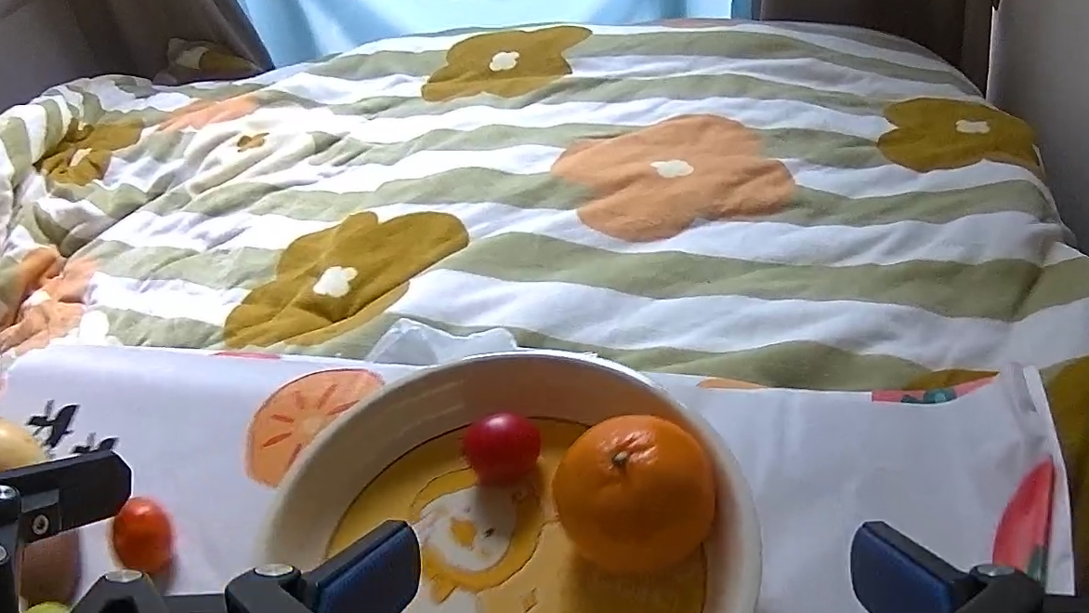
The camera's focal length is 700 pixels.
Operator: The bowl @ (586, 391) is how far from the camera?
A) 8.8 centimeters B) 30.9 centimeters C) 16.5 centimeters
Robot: B
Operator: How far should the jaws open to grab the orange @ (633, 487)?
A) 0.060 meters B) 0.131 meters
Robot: A
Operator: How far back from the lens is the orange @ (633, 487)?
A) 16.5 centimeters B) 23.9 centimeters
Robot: B
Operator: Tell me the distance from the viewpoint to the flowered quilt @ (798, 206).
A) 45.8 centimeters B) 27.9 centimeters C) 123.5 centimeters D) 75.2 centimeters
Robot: D
